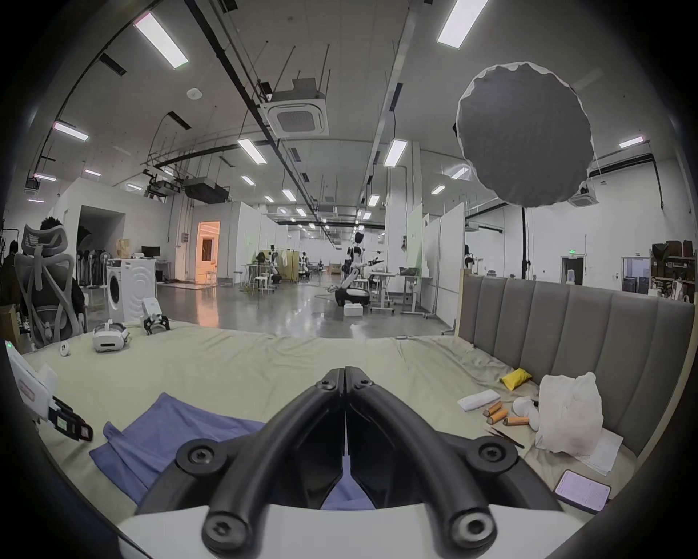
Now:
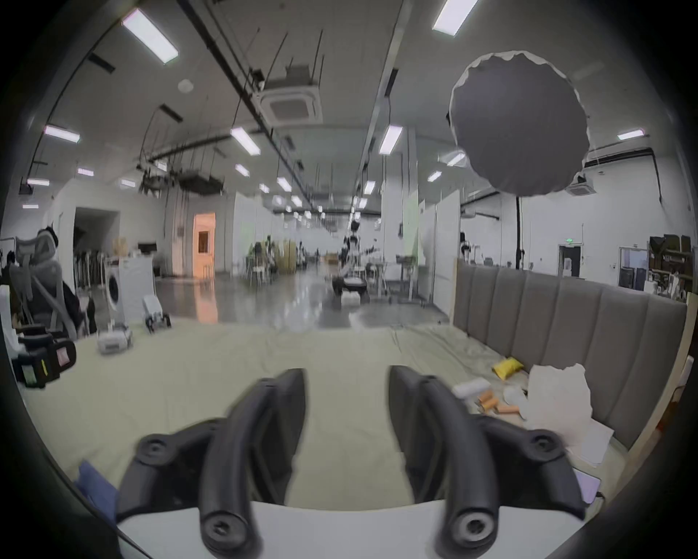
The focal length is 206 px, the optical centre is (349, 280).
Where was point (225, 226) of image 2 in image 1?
[229, 234]
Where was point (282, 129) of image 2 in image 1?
[288, 140]
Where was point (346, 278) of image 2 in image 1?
[349, 289]
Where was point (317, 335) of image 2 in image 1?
[319, 344]
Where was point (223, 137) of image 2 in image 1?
[230, 146]
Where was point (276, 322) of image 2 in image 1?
[277, 331]
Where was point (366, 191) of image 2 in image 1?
[371, 203]
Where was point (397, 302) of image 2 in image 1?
[399, 314]
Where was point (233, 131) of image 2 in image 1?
[240, 141]
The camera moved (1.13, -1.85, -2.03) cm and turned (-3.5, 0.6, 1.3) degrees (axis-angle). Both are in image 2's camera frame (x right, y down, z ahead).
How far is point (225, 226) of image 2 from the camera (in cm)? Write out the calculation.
Same point in image 1: (229, 234)
Lens distortion: too large to triangulate
Depth by eye ≈ 614.3 cm
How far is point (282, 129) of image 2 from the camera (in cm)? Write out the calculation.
Same point in image 1: (288, 140)
Lens distortion: too large to triangulate
Depth by eye ≈ 520.8 cm
